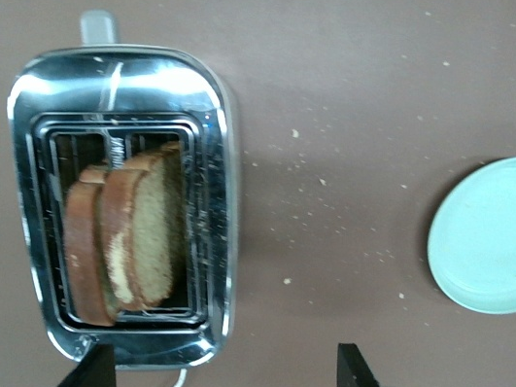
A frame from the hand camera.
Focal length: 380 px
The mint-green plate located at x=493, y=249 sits 0.438m from the gripper's fingertips.
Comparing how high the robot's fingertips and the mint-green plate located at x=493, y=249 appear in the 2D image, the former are lower.
